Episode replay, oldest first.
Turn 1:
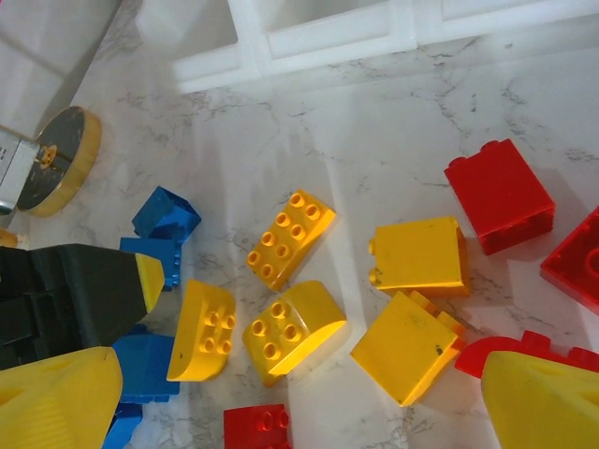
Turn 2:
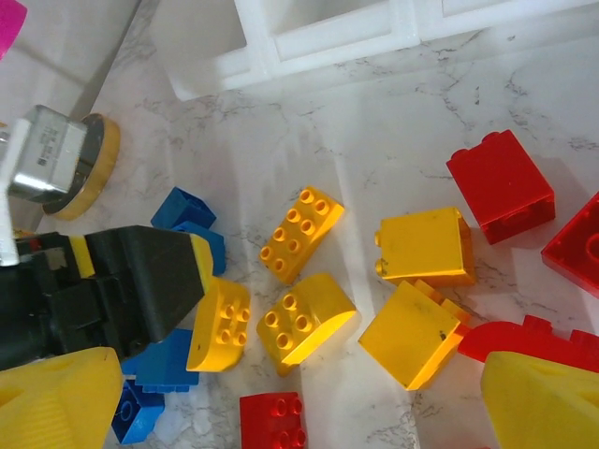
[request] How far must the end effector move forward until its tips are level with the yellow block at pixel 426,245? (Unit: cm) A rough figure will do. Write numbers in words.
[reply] nine centimetres
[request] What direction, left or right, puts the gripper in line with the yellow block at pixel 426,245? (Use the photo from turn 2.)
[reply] right
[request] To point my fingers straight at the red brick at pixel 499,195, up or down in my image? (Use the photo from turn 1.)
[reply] up
